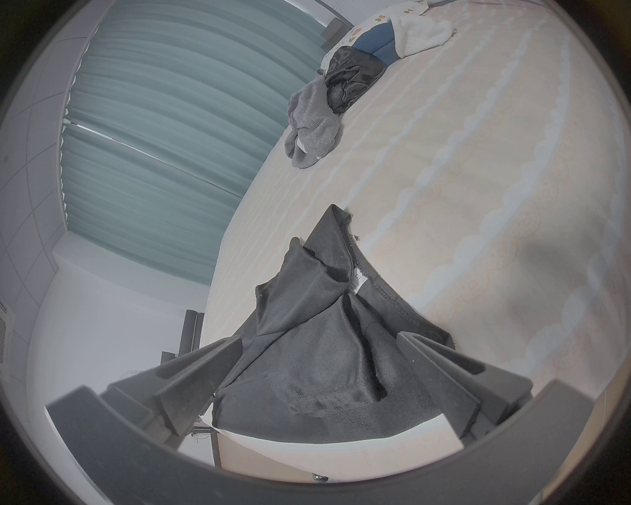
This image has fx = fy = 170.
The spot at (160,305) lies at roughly 174 cm from the camera.
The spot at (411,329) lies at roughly 10 cm from the camera.
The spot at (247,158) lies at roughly 133 cm from the camera.
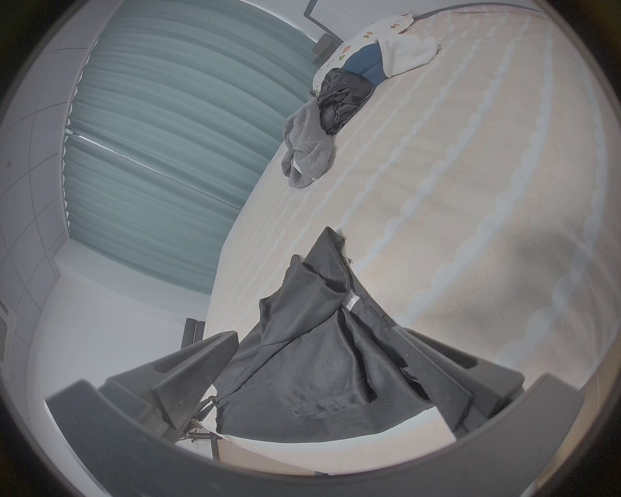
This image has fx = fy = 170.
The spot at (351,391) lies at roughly 12 cm from the camera.
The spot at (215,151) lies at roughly 121 cm from the camera.
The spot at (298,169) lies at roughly 41 cm from the camera.
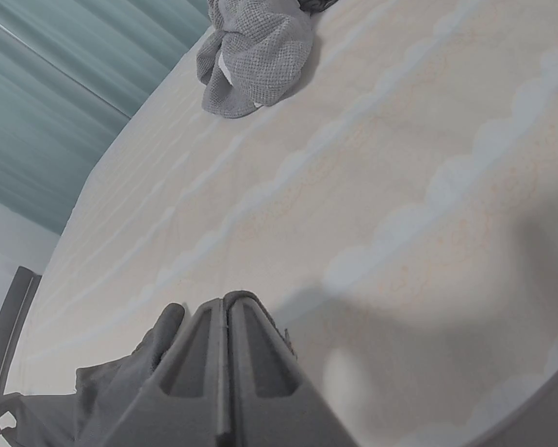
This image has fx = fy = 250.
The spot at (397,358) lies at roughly 9 cm from the camera.
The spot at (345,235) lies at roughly 12 cm from the camera.
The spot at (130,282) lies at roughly 24 cm from the camera.
